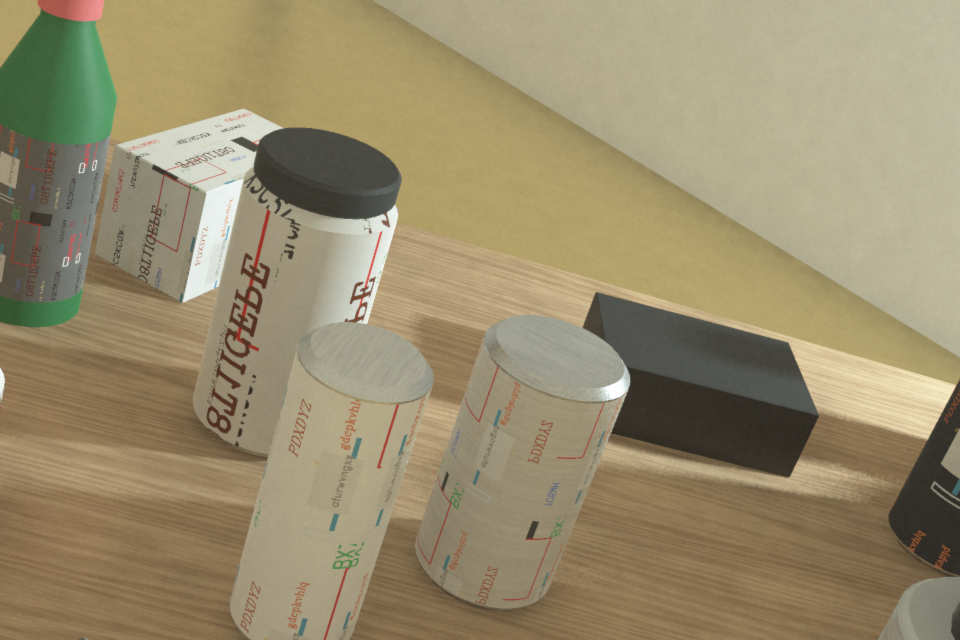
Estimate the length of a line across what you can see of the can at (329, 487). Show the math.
Physical size ≈ 5.1 cm
Endpoints: (264, 470), (393, 504)
Size in pixels = √((393 - 264)² + (504 - 470)²) = 133 px
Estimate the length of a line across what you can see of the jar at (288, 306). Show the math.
Physical size ≈ 15.9 cm
Endpoints: (247, 452), (338, 134)
Size in pixels = √((338 - 247)² + (452 - 134)²) = 331 px
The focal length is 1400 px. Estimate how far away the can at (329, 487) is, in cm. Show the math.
Distance from the camera = focal length × physical size / size in pixels = 1400 × 5.1 / 133 = 53.7 cm
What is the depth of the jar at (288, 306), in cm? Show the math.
Distance from the camera = focal length × physical size / size in pixels = 1400 × 15.9 / 331 = 67.3 cm
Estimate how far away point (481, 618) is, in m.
0.623
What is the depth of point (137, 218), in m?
0.783
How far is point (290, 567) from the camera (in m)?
0.541
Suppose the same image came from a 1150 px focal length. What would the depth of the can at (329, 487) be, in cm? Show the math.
Distance from the camera = focal length × physical size / size in pixels = 1150 × 5.1 / 133 = 44.1 cm
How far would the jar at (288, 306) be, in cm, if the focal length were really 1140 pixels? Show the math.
Distance from the camera = focal length × physical size / size in pixels = 1140 × 15.9 / 331 = 54.8 cm
